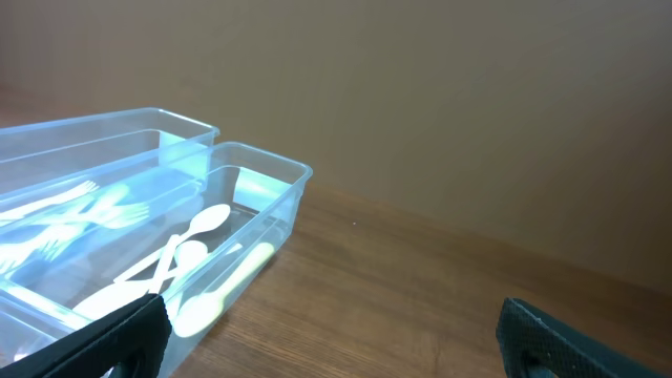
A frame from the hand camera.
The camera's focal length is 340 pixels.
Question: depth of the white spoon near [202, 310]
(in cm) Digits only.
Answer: 27.3

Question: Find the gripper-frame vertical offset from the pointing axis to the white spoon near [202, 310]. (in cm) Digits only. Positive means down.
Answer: 13.2

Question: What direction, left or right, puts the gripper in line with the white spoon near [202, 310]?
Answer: left

